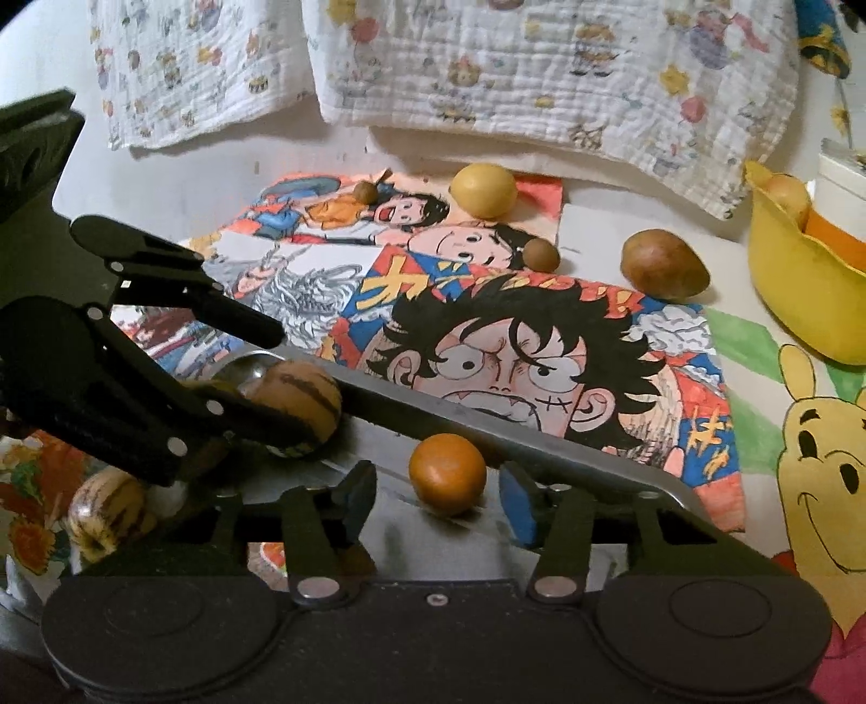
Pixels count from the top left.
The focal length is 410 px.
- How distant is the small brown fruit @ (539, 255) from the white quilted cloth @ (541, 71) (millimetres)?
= 182
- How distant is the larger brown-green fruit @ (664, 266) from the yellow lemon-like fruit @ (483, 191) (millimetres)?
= 176
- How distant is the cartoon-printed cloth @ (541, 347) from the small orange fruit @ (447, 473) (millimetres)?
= 118
